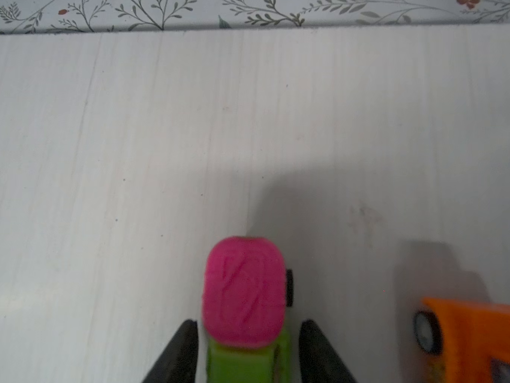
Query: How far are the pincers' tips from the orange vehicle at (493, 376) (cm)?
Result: 7.3 cm.
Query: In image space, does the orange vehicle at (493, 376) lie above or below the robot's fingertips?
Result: Below.
